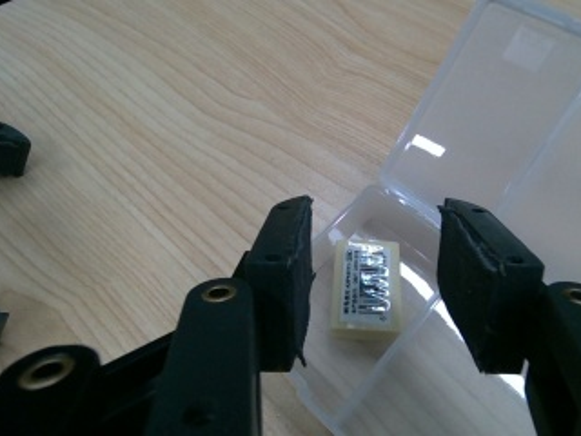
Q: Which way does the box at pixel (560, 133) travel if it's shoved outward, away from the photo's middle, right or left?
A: right
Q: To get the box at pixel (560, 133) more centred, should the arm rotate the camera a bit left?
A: no
